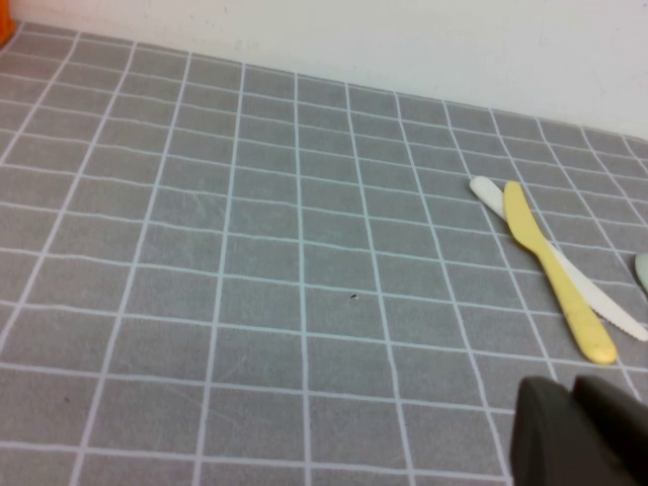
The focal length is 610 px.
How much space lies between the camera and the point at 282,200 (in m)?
0.445

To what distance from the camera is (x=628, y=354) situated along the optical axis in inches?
15.62

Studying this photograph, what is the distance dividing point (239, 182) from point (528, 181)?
0.258 meters

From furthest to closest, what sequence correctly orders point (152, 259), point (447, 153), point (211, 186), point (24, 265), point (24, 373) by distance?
point (447, 153) > point (211, 186) > point (152, 259) > point (24, 265) > point (24, 373)

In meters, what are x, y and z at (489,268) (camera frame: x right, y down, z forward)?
(0.119, 0.009, 0.437)

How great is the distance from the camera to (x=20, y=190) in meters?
0.389

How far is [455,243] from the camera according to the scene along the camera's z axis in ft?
1.477

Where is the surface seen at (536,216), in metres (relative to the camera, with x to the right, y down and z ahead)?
(0.174, -0.033, 0.501)

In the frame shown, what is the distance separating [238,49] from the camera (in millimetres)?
591

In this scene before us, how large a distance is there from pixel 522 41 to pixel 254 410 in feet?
1.492

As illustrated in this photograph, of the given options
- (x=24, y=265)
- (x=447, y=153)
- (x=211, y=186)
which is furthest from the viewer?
(x=447, y=153)

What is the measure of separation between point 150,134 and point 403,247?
0.212 meters

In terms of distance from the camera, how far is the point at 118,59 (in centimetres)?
54.9

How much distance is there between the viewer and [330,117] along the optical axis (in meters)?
0.554

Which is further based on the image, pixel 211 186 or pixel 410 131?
pixel 410 131

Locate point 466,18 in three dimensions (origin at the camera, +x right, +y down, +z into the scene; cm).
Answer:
(13.3, -22.0, 57.1)

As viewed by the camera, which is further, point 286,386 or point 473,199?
point 473,199

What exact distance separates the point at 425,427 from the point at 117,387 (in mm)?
157

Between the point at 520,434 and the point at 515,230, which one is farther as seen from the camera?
the point at 515,230

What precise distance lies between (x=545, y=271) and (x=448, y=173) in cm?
12.5

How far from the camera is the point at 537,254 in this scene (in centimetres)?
45.1

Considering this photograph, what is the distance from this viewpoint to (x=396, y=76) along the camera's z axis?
610 mm

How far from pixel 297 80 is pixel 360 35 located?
0.239 feet
